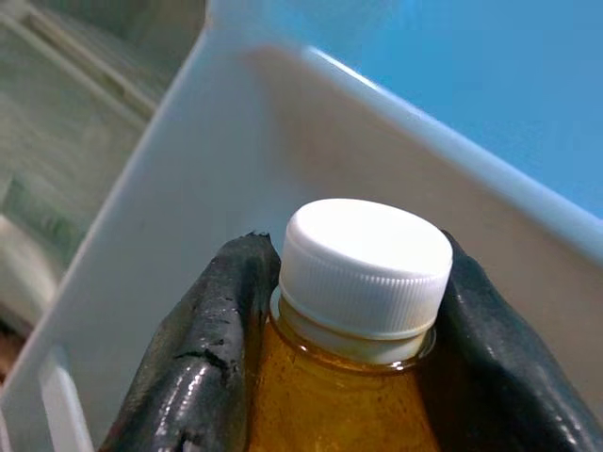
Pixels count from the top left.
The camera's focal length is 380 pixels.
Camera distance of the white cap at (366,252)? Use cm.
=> 6.2cm.
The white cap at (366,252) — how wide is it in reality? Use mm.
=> 28mm.
